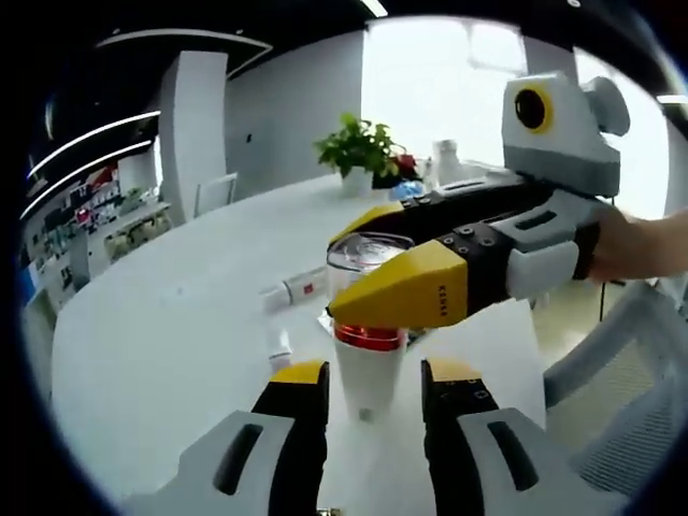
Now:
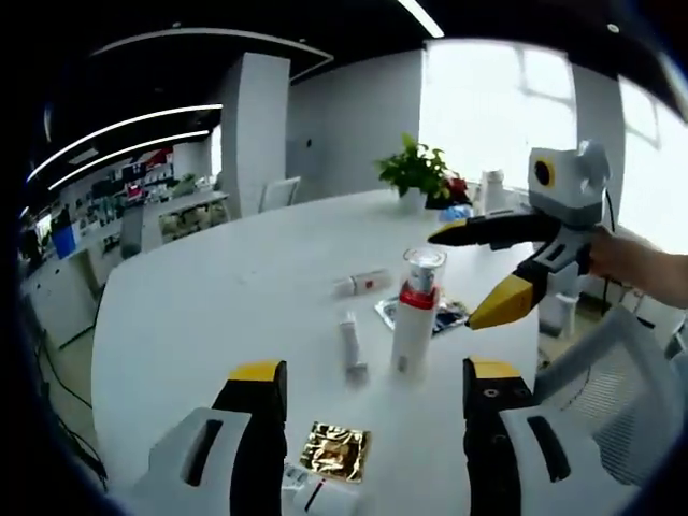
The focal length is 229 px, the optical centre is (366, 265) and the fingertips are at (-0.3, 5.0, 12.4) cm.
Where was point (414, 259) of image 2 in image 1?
[343, 254]
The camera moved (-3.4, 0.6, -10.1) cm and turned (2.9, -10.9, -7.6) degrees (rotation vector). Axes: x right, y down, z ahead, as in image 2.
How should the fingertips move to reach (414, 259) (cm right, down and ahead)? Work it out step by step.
In image 1: (343, 254)
Lens distortion: small
Corrected for the turn = (343, 254) rotated by (-2.9, 10.9, 7.6) degrees = (387, 266)
Disparity in x = 387 - 414 = -27 px
Pixels from centre = 387 - 366 = 21 px
Depth = (focal length · move right - pixels from centre · move ahead) / disparity = (229 · (-3.4) - 21 · (-10.1)) / (-27) = (-778.6 - (-212.1)) / (-27) = -566.5 / (-27) = 21.0 cm
Right of the camera = (x - centre x) · depth / focal length = (414 - 366) · 21.0 / 229 = 4.4 cm
Down from the camera = (y - centre y) · depth / focal length = (259 - 265) · 21.0 / 229 = -0.6 cm
Offset = (right, down, depth) - fingertips = (4.4, -0.6, 21.0) - (-0.3, 5.0, 12.4) = (4.7, -5.6, 8.6) cm
Would closing now pinch that exact spot? no
